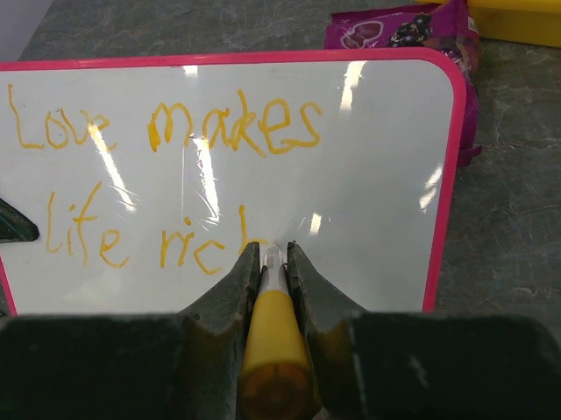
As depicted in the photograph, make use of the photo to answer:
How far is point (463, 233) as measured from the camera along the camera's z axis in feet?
0.97

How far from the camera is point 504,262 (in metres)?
0.28

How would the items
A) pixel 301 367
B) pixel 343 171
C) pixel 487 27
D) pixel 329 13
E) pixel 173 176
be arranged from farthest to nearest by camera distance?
pixel 329 13 > pixel 487 27 > pixel 173 176 > pixel 343 171 > pixel 301 367

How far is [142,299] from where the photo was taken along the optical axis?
0.27 m

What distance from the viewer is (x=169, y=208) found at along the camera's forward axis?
0.773ft

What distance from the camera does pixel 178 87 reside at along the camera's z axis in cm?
20.8

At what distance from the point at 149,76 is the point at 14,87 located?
109 mm

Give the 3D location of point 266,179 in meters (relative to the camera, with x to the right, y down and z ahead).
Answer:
(-0.007, -0.019, 0.210)

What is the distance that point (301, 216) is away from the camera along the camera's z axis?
211mm

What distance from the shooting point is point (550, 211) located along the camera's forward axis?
28.0 cm

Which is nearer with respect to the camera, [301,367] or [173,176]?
[301,367]

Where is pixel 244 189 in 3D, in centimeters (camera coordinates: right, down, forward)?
(-2.2, -1.3, 21.6)

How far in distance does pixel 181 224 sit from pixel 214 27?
35.9 centimetres

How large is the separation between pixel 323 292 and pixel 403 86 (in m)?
0.13

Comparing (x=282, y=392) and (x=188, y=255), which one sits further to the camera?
(x=188, y=255)

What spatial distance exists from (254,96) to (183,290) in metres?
0.15

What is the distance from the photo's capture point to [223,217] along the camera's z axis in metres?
0.23

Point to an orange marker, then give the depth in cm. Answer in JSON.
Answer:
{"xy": [272, 341], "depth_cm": 7.1}
